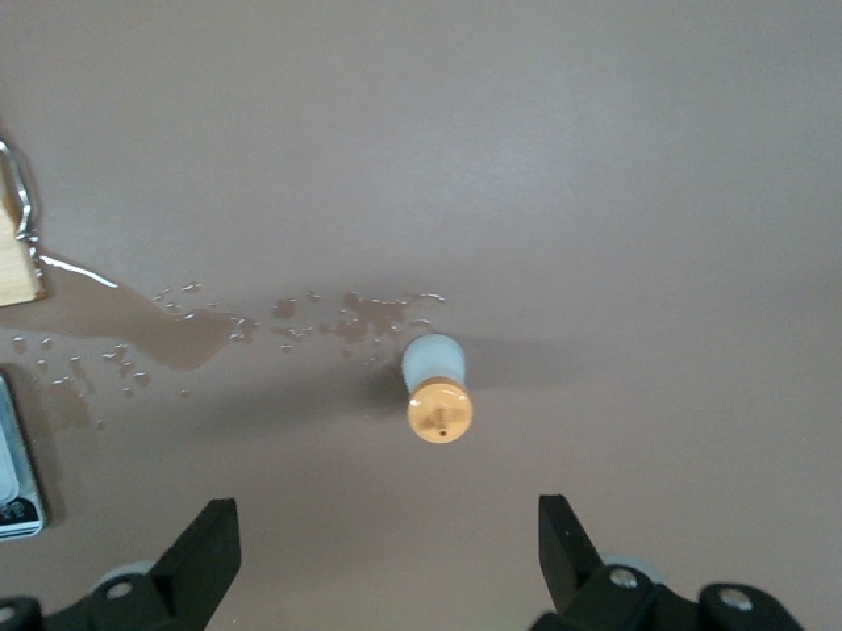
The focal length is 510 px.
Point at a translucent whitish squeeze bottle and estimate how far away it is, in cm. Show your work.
Pixel: (440, 410)
Edge pixels: (410, 392), (463, 385)
Apparent size = sqrt((463 - 410)**2 + (392 - 385)**2) = 53 px
Real size ~ 4.5 cm
Distance = focal length * real size / apparent size = 510 * 4.5 / 53 = 43.3 cm
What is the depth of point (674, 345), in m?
0.580
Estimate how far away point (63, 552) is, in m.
0.611
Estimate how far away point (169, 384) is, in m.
0.576
